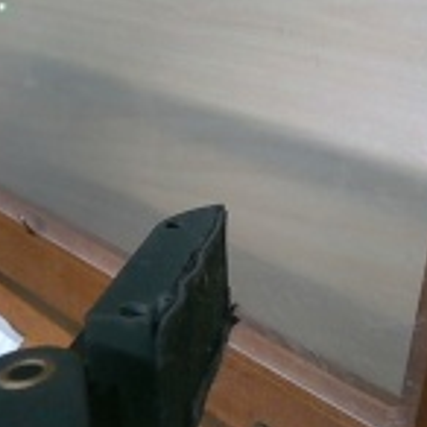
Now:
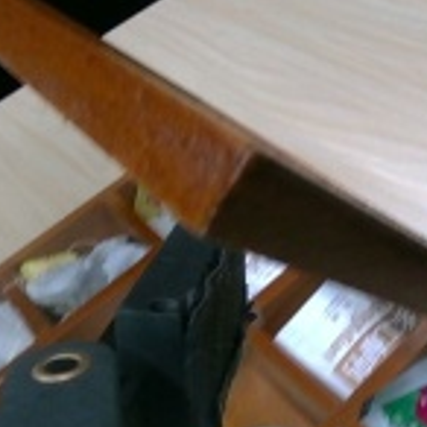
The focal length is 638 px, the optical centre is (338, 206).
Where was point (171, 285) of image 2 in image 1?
on the gripper
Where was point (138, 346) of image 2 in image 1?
on the gripper
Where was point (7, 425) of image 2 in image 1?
on the gripper
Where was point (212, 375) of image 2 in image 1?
on the gripper
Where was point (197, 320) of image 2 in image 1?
on the gripper
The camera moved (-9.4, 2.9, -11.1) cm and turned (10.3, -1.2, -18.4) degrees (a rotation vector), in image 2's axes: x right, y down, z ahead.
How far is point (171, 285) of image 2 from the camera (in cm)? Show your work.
Match in image 1: it moves with the camera, so can't triangulate
Estimated depth ≈ 7.4 cm
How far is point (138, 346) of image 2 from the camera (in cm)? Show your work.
Match in image 1: it moves with the camera, so can't triangulate
Estimated depth ≈ 6.9 cm
